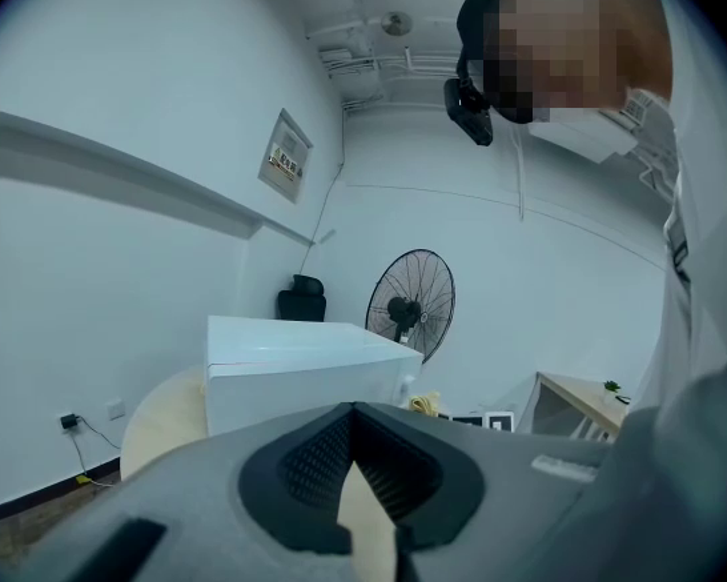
Please report the distance between the lens and the white microwave at [296, 369]. (in m)
Answer: around 0.25 meters
Please report the distance between the lens and the fan at [410, 301]. (in m)
Answer: around 1.22 meters
Please report the distance between the lens and pixel [440, 200]. (in m)
Answer: around 1.67 meters
Please report the distance between the lens and pixel [477, 240]. (in m)
Answer: around 1.59 meters
Please report the distance between the lens and pixel [450, 372]. (in m)
Answer: around 1.60 meters
Please report the distance between the lens and pixel [285, 364]. (in m)
Answer: around 0.26 meters
What's the z-distance of pixel [286, 157] from the camera in m?
Answer: around 1.26 meters
